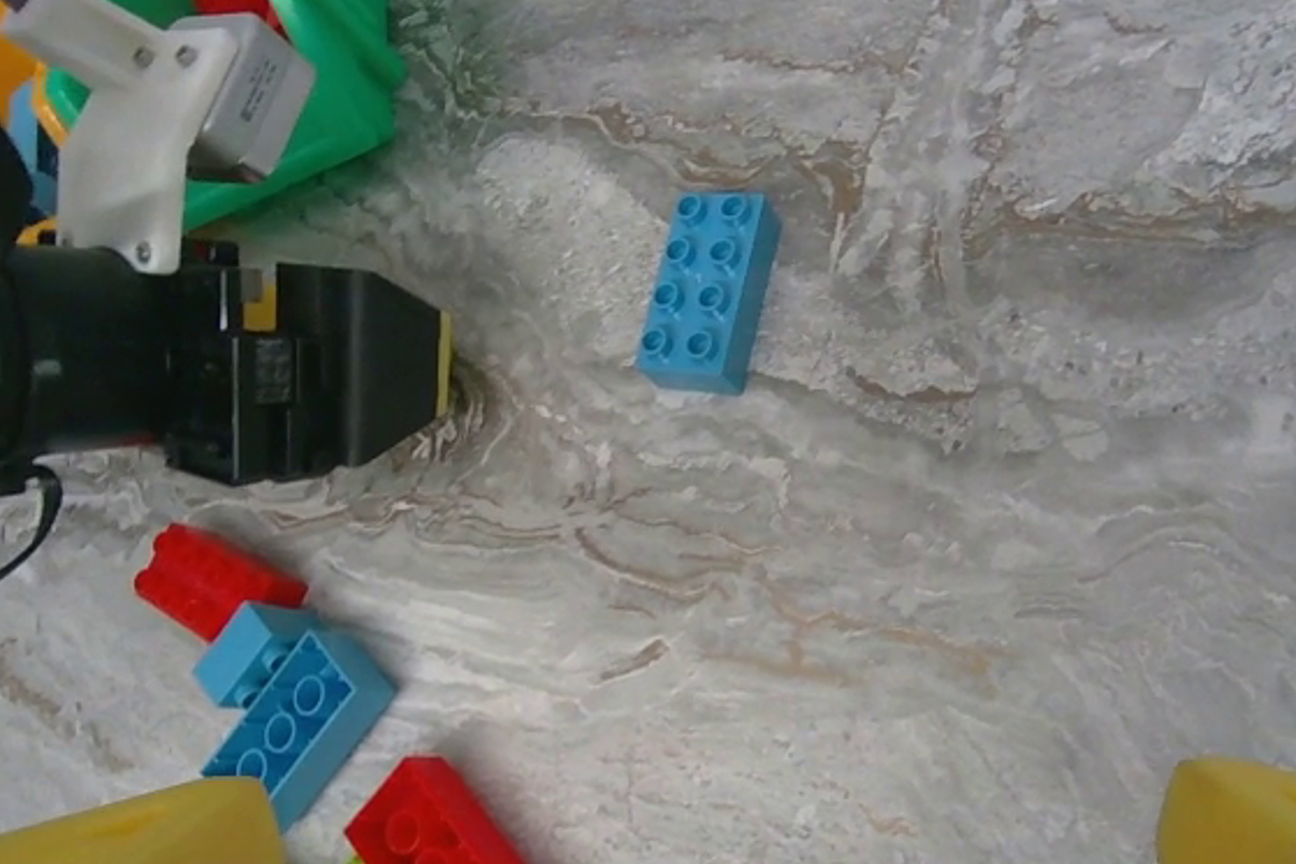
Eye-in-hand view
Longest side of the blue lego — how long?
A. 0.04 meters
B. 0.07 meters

B.

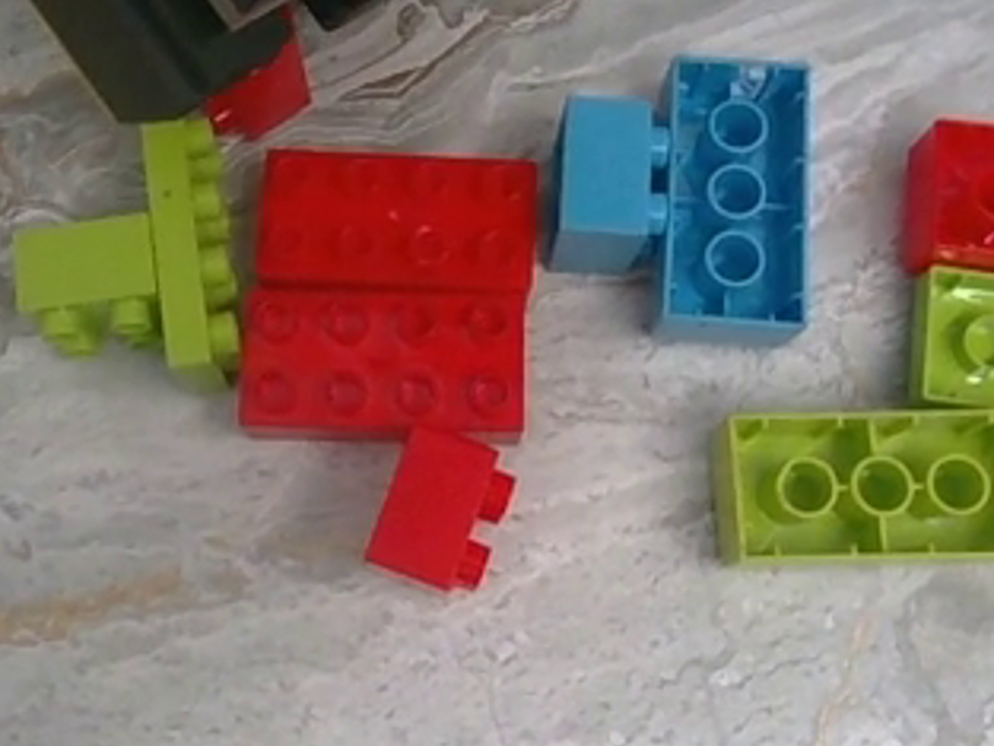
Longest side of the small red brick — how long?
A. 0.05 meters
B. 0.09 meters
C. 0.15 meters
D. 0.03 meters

D.

